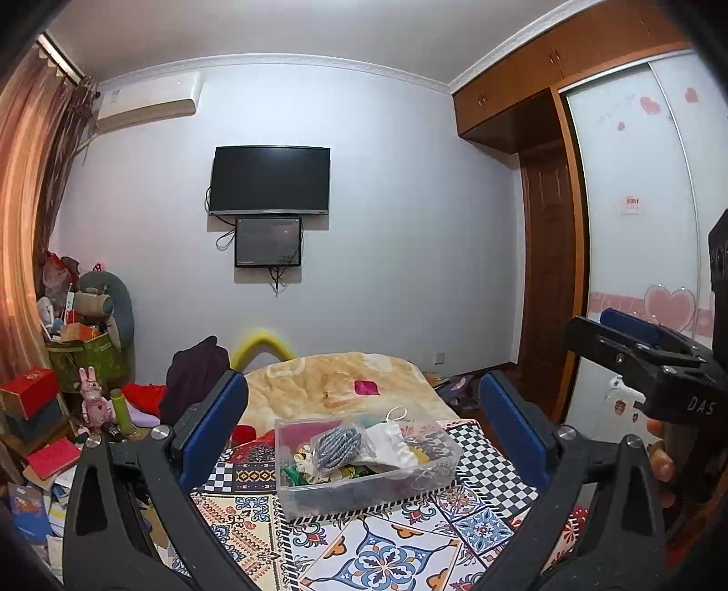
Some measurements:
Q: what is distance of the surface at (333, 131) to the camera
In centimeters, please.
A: In this image, the depth of the surface at (333, 131) is roughly 166.4 cm.
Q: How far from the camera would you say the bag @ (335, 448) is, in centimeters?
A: The z-distance from the camera to the bag @ (335, 448) is 32.7 cm.
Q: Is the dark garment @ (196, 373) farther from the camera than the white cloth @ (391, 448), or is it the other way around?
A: Measured from the camera, the farther of the dark garment @ (196, 373) and the white cloth @ (391, 448) is the dark garment.
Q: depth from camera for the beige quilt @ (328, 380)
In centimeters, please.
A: Seen from the camera, the beige quilt @ (328, 380) lies at a depth of 94.8 cm.
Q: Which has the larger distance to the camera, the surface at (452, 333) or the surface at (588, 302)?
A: Between the surface at (452, 333) and the surface at (588, 302), the object deeper in the scene is the surface at (452, 333).
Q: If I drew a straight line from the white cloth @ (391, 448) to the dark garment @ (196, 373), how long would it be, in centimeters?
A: The Euclidean distance from the white cloth @ (391, 448) to the dark garment @ (196, 373) measures 83.3 cm.
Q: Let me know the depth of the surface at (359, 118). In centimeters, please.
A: The scene depth at the surface at (359, 118) is 171.0 cm.
